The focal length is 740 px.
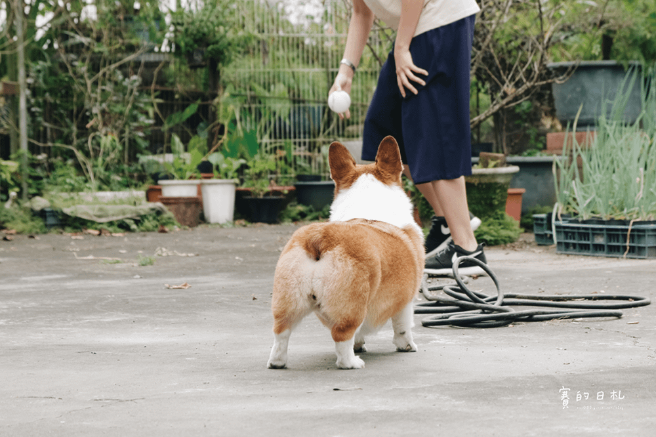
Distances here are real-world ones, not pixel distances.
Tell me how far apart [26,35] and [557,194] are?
681 centimetres

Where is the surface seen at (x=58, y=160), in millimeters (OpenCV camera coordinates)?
(-3371, -725, 9180)

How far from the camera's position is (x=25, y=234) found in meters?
7.65

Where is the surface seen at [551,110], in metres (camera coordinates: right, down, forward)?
(2.79, -1.35, 9.17)

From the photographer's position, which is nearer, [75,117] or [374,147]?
[374,147]

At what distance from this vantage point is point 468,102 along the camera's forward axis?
3754 millimetres

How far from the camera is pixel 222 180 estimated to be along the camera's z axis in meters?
9.17

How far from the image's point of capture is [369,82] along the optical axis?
1052 centimetres

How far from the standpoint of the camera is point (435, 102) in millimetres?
3717

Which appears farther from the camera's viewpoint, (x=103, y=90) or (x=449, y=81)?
(x=103, y=90)

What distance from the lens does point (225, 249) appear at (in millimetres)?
6285

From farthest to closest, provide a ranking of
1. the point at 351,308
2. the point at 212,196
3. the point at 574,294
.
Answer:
the point at 212,196 > the point at 574,294 > the point at 351,308

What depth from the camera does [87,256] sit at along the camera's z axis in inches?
225

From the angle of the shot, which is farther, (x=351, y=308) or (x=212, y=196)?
(x=212, y=196)

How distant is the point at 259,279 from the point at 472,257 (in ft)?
4.94

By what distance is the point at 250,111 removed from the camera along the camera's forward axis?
10.4 m

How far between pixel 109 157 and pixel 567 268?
6.47 meters

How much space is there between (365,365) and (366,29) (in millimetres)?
2261

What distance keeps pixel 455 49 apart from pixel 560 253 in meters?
2.12

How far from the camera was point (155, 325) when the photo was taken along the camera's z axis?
2.97 m

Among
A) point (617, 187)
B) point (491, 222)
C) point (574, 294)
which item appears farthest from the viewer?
point (491, 222)

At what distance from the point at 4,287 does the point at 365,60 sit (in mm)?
7182

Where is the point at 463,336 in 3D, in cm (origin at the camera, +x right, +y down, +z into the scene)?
(49, 43, 265)
